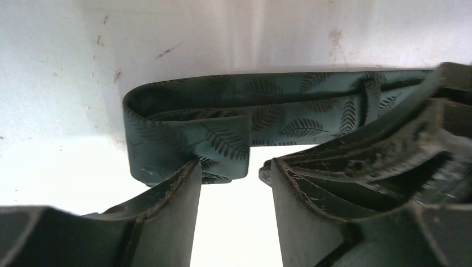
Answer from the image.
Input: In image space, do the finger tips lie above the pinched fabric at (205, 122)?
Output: No.
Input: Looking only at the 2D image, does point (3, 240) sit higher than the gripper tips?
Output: No.
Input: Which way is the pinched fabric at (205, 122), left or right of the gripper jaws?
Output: Left.
